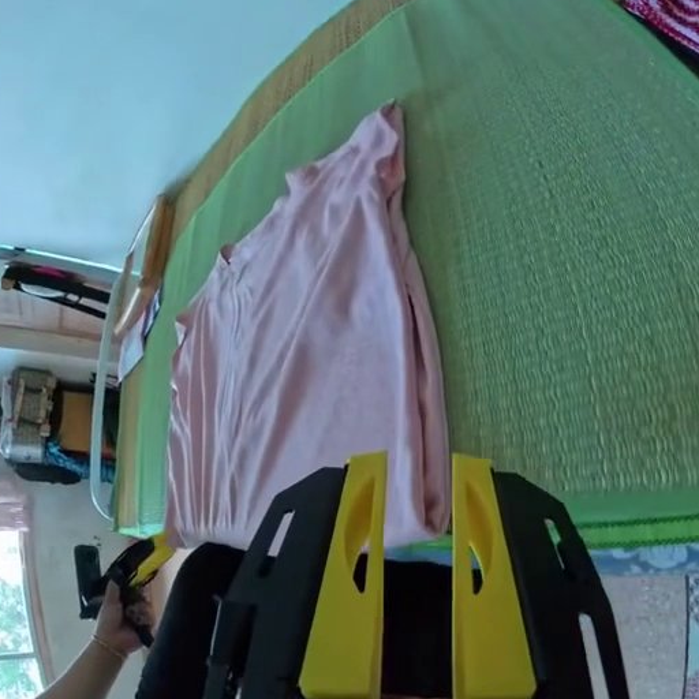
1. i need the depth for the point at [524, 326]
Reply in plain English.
I'd say 302 millimetres.
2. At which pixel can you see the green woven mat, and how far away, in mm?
[609, 255], 263 millimetres
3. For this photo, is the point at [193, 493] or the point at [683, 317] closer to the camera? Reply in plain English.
The closer one is the point at [683, 317].
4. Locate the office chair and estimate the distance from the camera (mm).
There isn't an office chair in this view.
